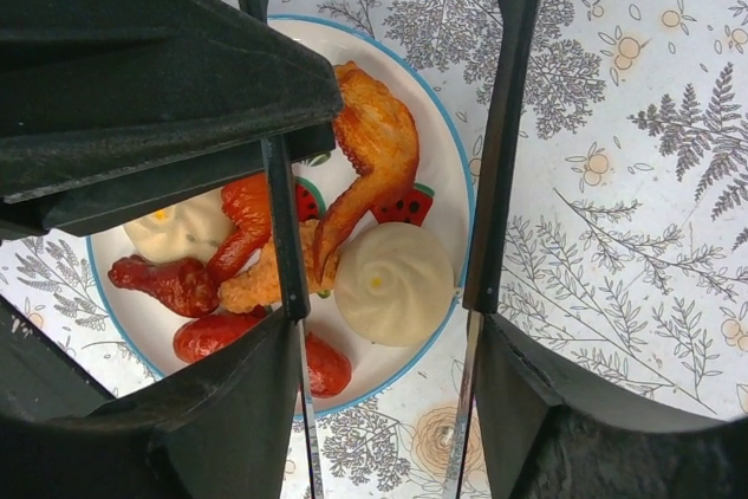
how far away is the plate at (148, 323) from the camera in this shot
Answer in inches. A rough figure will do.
about 11 inches
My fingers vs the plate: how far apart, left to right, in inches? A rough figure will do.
5 inches to the left
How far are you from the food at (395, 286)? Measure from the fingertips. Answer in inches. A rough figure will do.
about 3 inches
